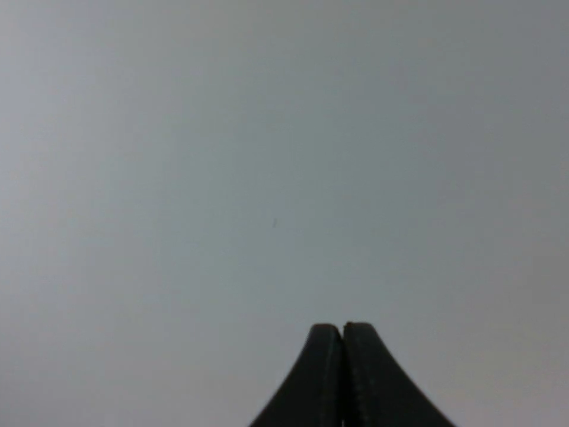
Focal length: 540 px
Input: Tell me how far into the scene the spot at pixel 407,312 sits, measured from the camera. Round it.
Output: Roughly 50 cm
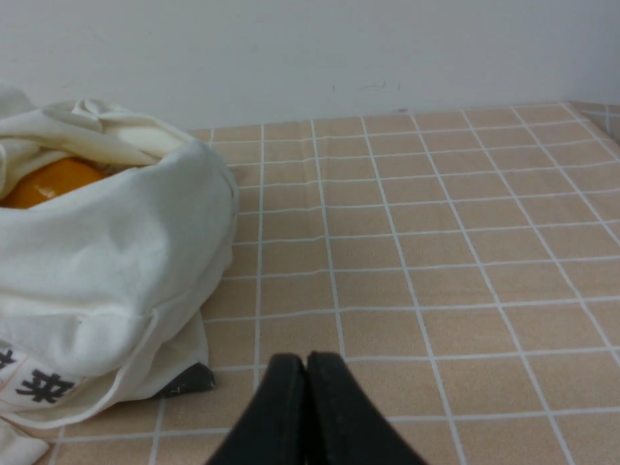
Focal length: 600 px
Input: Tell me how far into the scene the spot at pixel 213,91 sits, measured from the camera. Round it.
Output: Roughly 57 cm
